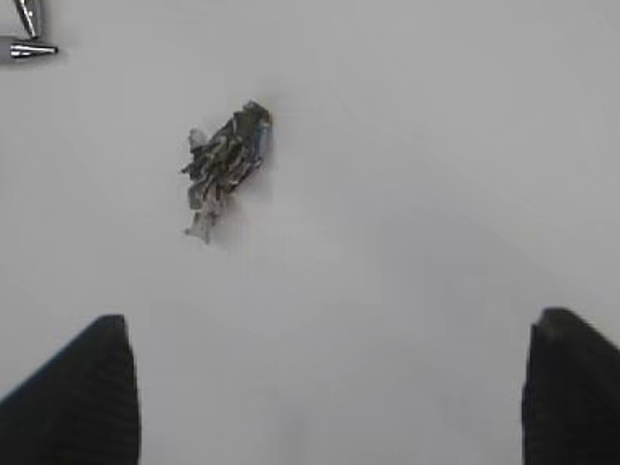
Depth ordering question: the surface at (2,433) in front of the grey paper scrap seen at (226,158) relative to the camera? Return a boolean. True
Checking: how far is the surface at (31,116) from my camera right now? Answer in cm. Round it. About 32 cm from the camera.
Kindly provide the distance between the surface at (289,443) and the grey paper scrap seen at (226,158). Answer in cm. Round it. That's roughly 11 cm.
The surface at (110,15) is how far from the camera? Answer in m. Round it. Its depth is about 0.32 m.
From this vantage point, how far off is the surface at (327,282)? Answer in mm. I'd estimate 300 mm.
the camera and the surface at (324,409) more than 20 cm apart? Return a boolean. True
